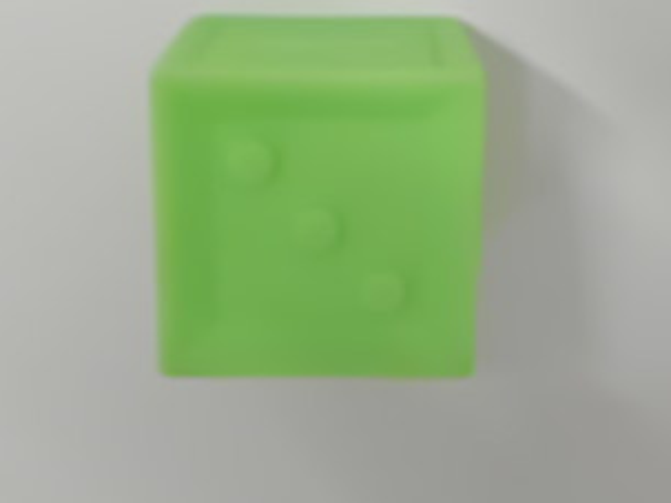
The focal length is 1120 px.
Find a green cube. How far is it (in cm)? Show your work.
Location: (317, 142)
Edges: (156, 196), (479, 196)
Apparent size = 479 − 156 = 323 px
Actual size ≈ 4.9 cm
Depth = focal length × actual size / apparent size = 1120 × 4.9 / 323 = 17.0 cm
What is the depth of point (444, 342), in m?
0.174
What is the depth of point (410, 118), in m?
0.166
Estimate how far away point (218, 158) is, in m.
0.167
